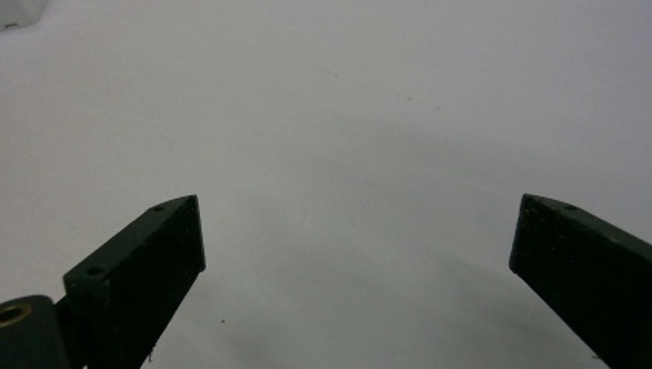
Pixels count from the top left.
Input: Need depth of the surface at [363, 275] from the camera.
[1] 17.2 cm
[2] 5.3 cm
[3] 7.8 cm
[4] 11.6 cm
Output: 4
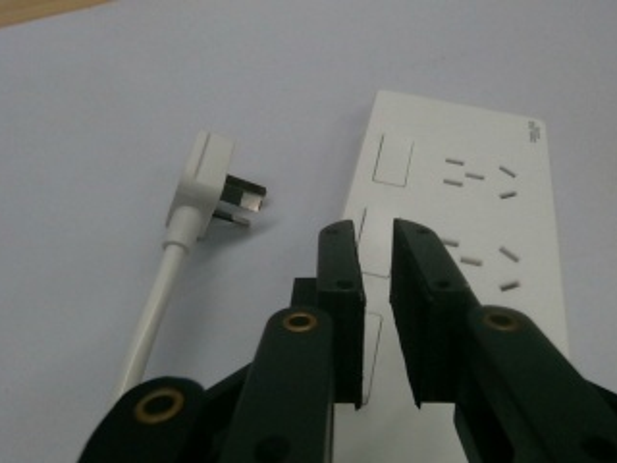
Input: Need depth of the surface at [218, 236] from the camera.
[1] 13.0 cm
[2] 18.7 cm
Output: 2
